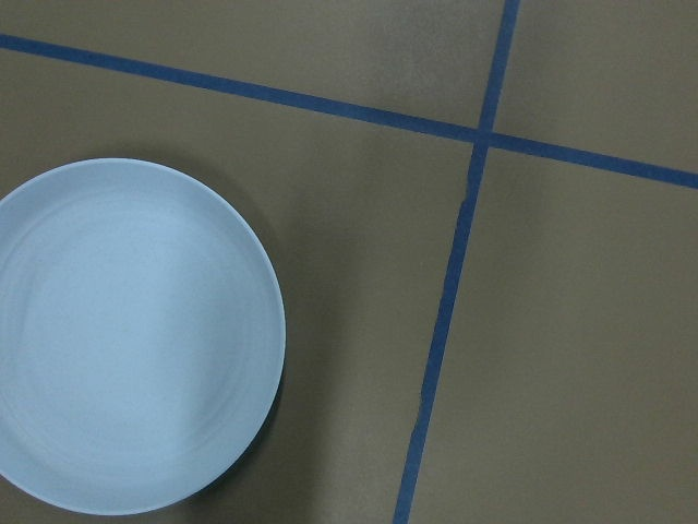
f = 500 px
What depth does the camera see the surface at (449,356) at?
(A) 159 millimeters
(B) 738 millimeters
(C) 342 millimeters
C
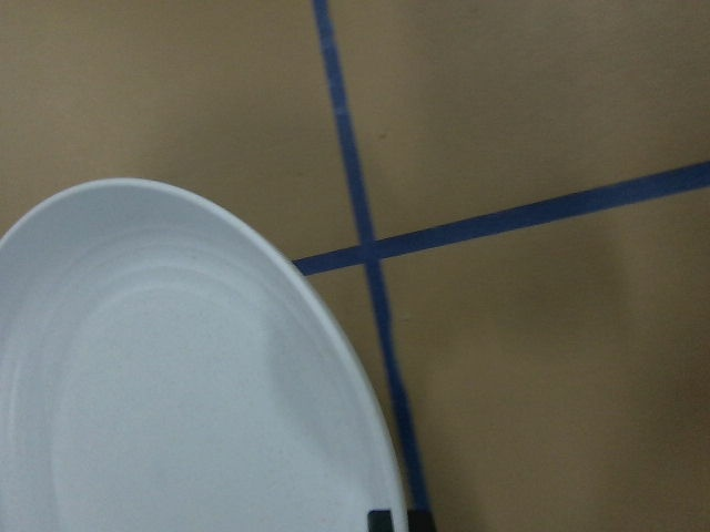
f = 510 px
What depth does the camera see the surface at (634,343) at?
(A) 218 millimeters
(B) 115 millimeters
A
